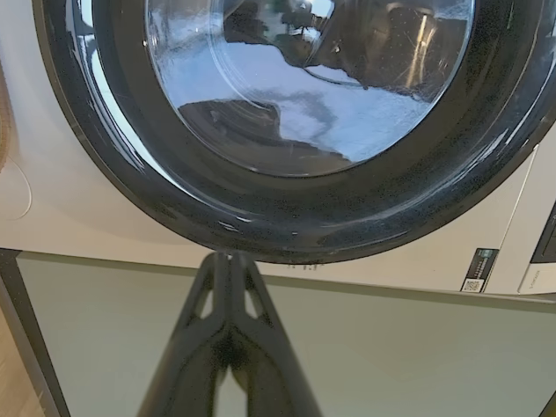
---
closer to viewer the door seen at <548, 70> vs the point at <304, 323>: The door seen at <548, 70>.
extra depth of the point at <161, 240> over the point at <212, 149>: 3 in.
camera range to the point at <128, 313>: 24 in.
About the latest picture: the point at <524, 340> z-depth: 22 in.
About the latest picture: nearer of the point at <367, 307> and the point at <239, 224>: The point at <239, 224>.
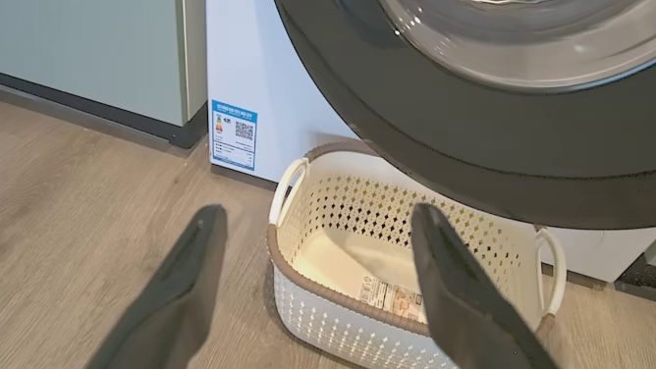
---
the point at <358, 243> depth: 27 in.
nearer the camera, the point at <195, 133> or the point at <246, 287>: The point at <246, 287>.
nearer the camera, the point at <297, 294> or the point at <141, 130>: The point at <297, 294>.
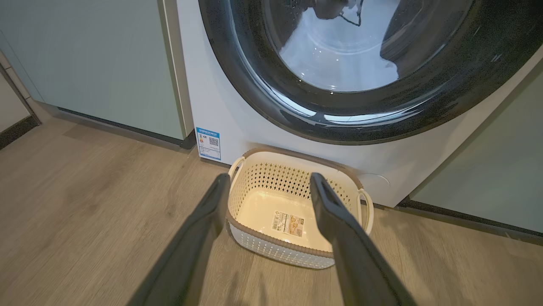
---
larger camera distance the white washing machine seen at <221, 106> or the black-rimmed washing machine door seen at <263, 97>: The white washing machine.
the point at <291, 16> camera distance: 13 in.
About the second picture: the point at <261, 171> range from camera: 28 in.
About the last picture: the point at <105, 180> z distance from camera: 23 in.
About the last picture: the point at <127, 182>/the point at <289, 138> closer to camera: The point at <289, 138>.
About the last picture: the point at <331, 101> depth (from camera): 15 in.
